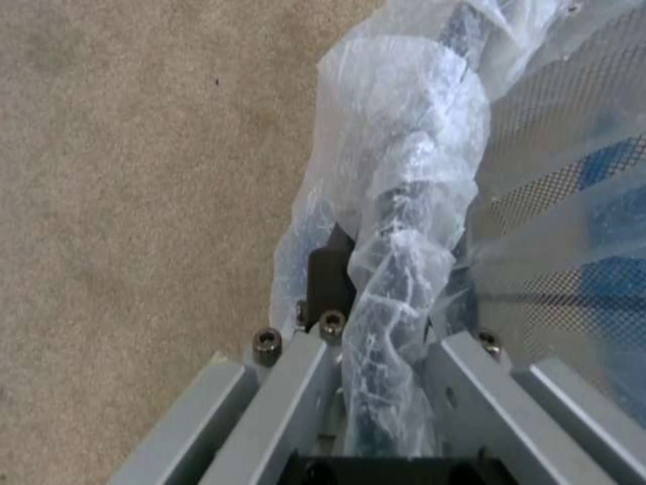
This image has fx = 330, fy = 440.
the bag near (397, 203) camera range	10 cm.
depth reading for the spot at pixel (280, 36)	35 cm.
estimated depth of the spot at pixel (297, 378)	8 cm.
